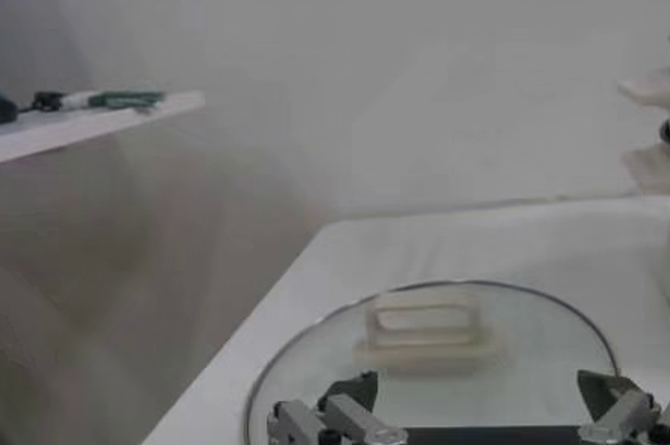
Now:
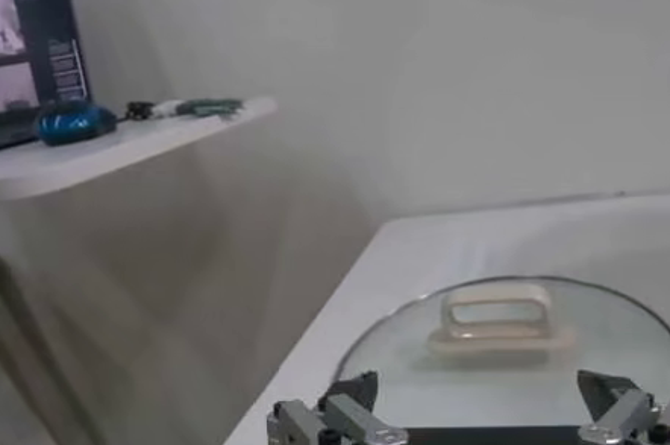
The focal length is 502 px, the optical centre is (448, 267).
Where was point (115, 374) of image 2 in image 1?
[29, 387]
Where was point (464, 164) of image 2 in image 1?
[405, 166]
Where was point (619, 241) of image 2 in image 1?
[557, 245]
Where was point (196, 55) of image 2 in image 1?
[116, 43]
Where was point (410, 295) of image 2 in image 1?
[340, 302]
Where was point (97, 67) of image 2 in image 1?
[2, 51]
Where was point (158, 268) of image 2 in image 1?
[77, 272]
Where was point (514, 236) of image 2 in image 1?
[453, 240]
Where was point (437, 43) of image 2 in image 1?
[375, 40]
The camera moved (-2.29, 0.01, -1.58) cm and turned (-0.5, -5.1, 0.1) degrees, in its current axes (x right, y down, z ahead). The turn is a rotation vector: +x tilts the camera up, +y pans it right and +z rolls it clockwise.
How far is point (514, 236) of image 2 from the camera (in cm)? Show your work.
Same point in image 1: (453, 240)
Lens distortion: small
With the camera's turn undone = (453, 240) rotated by (0.5, 5.1, -0.1) degrees = (498, 235)
Parallax in x = 498 − 514 = -16 px
Pixels from centre = 498 − 448 = 50 px
Depth = (focal length × move right − pixels from centre × move ahead) ÷ parallax = (502 × (-2.29) − 50 × (-1.58)) ÷ (-16) = (-1149.58 − (-79)) ÷ (-16) = -1070.58 ÷ (-16) = 66.9 cm
